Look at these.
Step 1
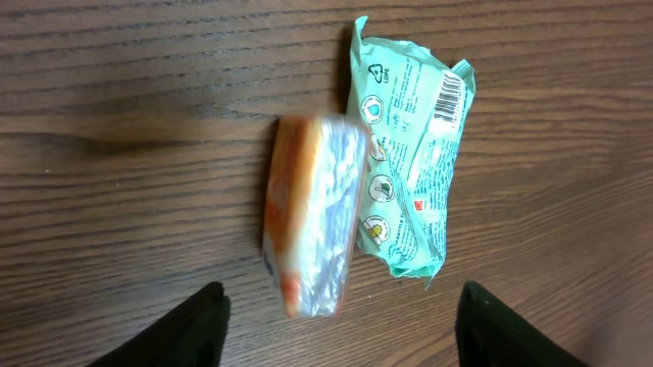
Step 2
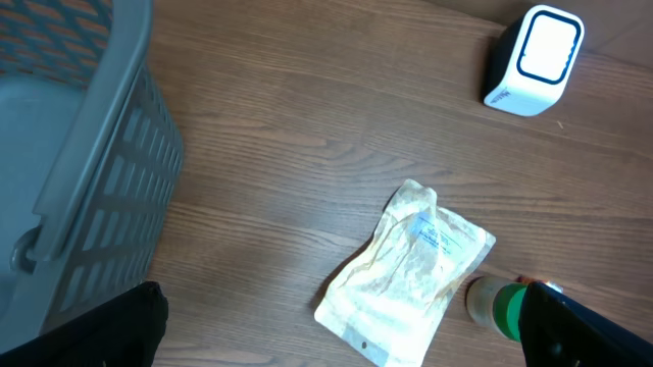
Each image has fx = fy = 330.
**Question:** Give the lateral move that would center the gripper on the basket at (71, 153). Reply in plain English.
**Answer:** 0.120 m left, approximately.

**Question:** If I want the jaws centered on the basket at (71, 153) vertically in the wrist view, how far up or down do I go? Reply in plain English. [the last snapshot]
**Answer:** Estimate: 0.017 m up.

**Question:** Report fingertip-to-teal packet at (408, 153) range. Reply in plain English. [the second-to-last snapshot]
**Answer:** It's 0.094 m.

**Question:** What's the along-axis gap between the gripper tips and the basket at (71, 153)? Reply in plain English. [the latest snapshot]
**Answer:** 0.074 m forward.

